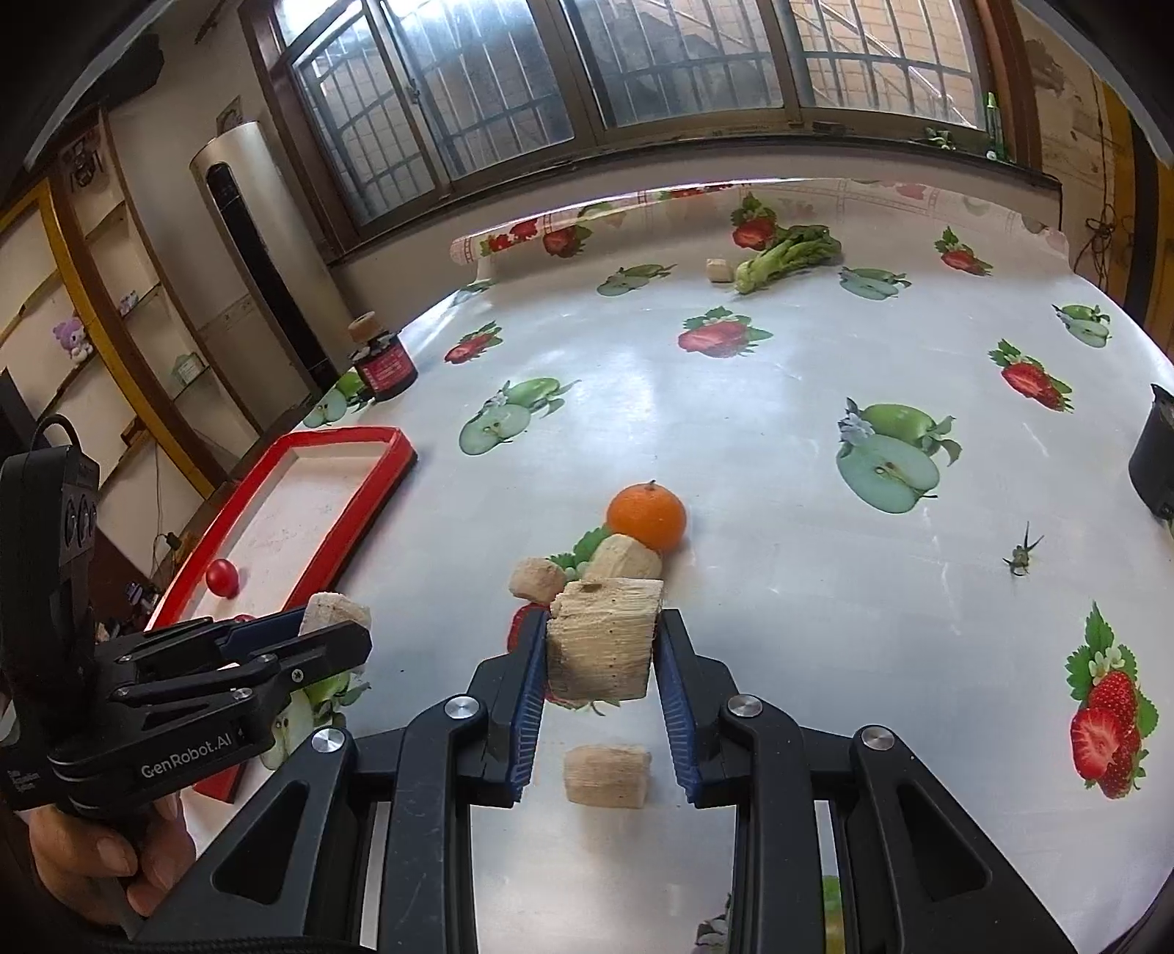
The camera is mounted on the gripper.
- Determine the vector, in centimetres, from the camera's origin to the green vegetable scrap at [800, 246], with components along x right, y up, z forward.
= (20.6, 26.4, 37.4)
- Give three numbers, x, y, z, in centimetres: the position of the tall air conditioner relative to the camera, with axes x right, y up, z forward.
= (-126.0, 85.0, 145.4)
